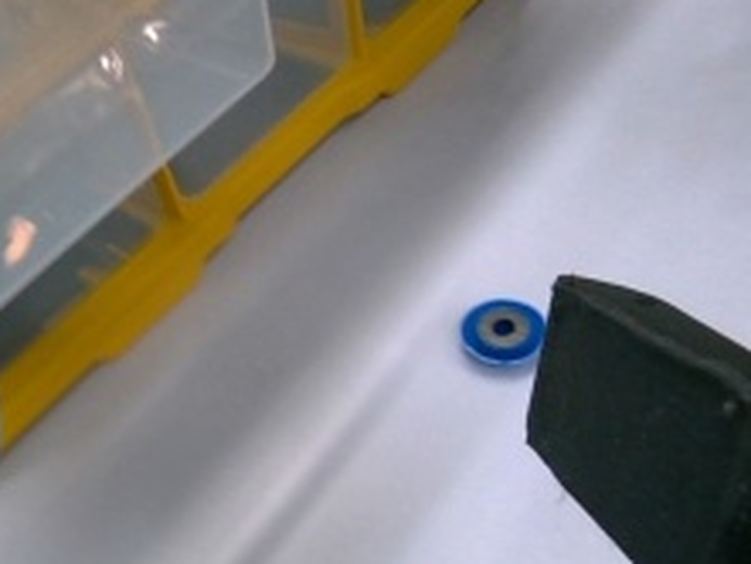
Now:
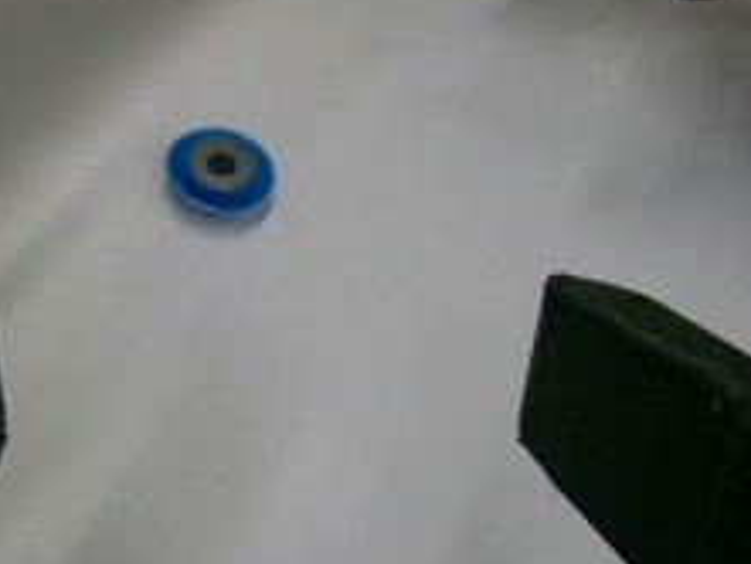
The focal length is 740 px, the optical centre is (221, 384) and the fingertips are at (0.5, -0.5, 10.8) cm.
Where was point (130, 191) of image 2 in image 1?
[434, 354]
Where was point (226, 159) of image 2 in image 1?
[506, 323]
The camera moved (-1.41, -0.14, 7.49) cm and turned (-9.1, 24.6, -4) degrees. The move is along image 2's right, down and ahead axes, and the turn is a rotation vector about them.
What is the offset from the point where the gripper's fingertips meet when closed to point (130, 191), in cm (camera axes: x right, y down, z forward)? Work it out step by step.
In image 1: (434, 354)
Lens distortion: small
Corrected for the turn = (434, 354) rotated by (9.1, -24.6, 4) degrees = (116, 239)
Parallax in y = 239 − 191 = 48 px
Pixels from centre = 239 − 384 = -145 px
Depth = (focal length × move down − pixels from centre × move ahead) / parallax = (740 × (-0.14) − (-145) × 7.49) / 48 = (-103.6 − (-1086.05)) / 48 = 982.45 / 48 = 20.5 cm
Right of the camera = (x − centre x) × depth / focal length = (130 − 221) × 20.5 / 740 = -2.5 cm
Down from the camera = (y − centre y) × depth / focal length = (191 − 384) × 20.5 / 740 = -5.3 cm
From the fingertips = (right, down, depth) − fingertips = (-2.5, -5.3, 20.5) − (0.5, -0.5, 10.8) = (-3.0, -4.8, 9.7) cm
Would the fingertips close on that exact spot? no
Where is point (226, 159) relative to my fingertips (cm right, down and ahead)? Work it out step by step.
In image 1: (506, 323)
Lens distortion: small
Corrected for the turn = (506, 323) rotated by (9.1, -24.6, 4) degrees = (185, 217)
Parallax in y = 217 − 159 = 58 px
Pixels from centre = 217 − 384 = -167 px
Depth = (focal length × move down − pixels from centre × move ahead) / parallax = (740 × (-0.14) − (-167) × 7.49) / 58 = (-103.6 − (-1250.83)) / 58 = 1147.23 / 58 = 19.8 cm
Right of the camera = (x − centre x) × depth / focal length = (226 − 221) × 19.8 / 740 = 0.1 cm
Down from the camera = (y − centre y) × depth / focal length = (159 − 384) × 19.8 / 740 = -6.0 cm
From the fingertips = (right, down, depth) − fingertips = (0.1, -6.0, 19.8) − (0.5, -0.5, 10.8) = (-0.4, -5.5, 9.0) cm
Would the fingertips close on that exact spot? no
